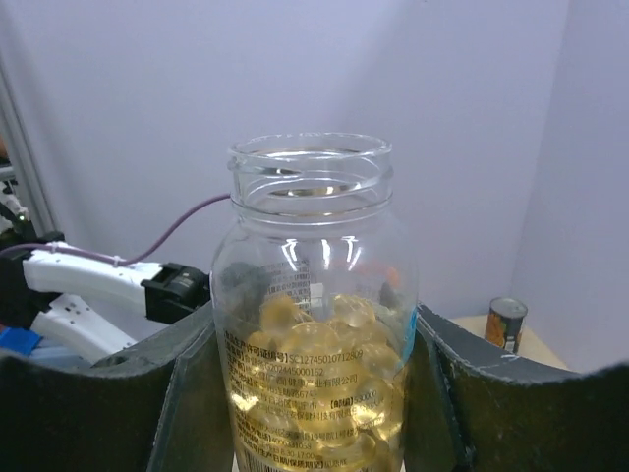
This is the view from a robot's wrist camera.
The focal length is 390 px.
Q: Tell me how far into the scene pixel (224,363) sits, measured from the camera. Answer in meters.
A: 0.096 m.
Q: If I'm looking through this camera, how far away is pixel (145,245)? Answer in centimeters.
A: Pixel (145,245) sits about 82.1 cm away.
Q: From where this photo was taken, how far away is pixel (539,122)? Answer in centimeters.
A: It's about 80.8 cm away.
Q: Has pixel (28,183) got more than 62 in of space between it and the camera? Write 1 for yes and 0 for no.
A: 0
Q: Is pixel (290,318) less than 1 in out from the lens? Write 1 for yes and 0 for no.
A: 0
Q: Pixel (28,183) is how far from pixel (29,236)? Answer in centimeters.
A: They're about 21.6 cm apart.
